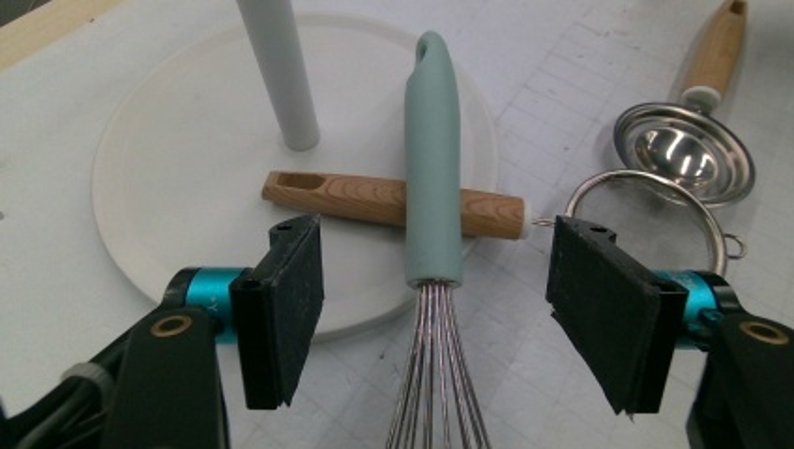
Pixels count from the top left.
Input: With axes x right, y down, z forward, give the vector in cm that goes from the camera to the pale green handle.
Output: 1.3, 1.0, 14.9
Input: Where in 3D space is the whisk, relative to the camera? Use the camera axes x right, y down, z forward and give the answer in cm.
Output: 1.4, -2.5, 16.4
